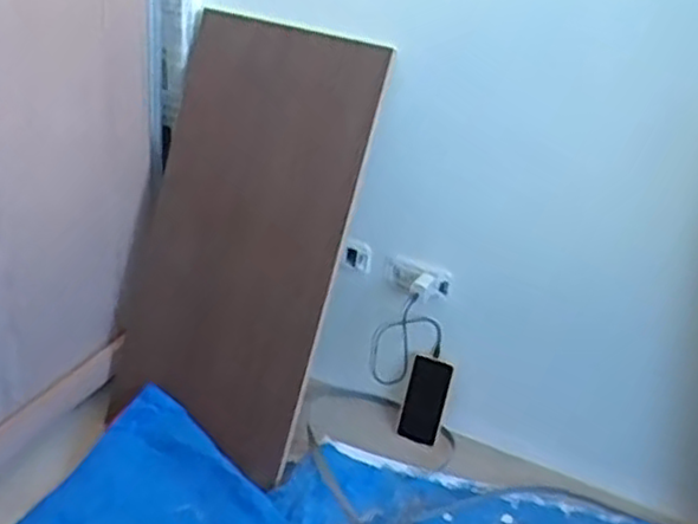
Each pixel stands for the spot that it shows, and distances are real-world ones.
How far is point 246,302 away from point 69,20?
55.2cm

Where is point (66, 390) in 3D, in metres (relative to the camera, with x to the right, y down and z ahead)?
(-0.465, 0.213, 1.338)

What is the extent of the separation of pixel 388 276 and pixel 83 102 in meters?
0.56

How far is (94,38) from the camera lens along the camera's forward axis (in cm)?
115.9

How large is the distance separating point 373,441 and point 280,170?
0.52m

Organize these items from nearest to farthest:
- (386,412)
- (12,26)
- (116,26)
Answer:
1. (12,26)
2. (116,26)
3. (386,412)

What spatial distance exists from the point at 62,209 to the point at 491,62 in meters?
0.66

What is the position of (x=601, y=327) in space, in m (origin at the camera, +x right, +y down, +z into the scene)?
(0.401, 0.103, 1.304)

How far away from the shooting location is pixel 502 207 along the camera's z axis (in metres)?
1.20

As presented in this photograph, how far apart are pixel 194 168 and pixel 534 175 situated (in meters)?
0.56

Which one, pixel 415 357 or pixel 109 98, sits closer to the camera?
pixel 109 98

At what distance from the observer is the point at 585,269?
1223mm

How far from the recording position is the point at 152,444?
1.32 m

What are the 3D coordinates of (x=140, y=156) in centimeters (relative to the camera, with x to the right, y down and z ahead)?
(-34.6, -17.4, 134.6)

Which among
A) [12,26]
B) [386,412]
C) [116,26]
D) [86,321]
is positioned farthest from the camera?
[386,412]

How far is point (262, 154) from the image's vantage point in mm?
1331

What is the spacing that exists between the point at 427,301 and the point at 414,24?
18.87 inches

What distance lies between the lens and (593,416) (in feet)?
4.59

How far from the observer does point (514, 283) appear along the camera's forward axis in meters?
1.31

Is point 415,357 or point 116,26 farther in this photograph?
point 415,357

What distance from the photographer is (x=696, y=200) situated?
1.05 meters

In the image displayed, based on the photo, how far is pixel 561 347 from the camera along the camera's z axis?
1352mm

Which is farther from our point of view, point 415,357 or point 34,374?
point 415,357
